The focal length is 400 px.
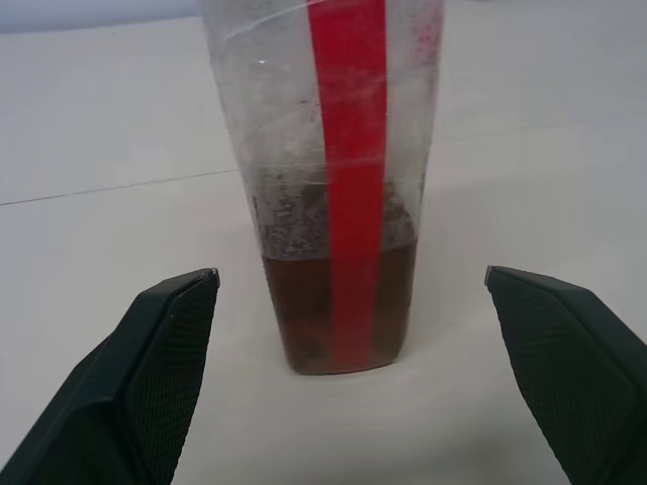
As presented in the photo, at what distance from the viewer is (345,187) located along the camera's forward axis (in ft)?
0.319

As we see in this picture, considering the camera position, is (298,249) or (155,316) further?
(298,249)

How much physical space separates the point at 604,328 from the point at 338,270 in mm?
63

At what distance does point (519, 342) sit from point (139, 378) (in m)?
0.075

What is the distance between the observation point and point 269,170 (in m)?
0.096

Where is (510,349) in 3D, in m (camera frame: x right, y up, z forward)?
(0.042, -0.024, 0.092)

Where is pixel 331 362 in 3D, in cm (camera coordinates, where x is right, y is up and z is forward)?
(0.1, -4.1, 14.1)

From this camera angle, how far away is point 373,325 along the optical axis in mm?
131

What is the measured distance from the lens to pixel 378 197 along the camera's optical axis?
10.1 centimetres

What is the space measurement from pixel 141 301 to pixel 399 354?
0.343 ft

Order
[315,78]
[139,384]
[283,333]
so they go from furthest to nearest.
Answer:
1. [283,333]
2. [315,78]
3. [139,384]

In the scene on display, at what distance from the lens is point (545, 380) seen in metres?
0.076

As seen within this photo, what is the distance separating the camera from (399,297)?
12.9 cm

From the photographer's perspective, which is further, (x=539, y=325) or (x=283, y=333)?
(x=283, y=333)

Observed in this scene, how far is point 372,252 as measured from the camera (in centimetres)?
11.1

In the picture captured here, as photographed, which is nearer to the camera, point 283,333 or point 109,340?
point 109,340

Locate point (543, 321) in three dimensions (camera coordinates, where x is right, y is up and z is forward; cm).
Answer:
(4.2, -1.5, 7.8)

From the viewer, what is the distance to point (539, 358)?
0.259 feet

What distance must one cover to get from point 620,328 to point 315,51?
75mm

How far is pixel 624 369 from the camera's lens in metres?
0.059

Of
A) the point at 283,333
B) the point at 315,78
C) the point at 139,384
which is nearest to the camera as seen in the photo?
the point at 139,384

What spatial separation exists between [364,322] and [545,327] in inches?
2.39

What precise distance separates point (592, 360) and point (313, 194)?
65 mm
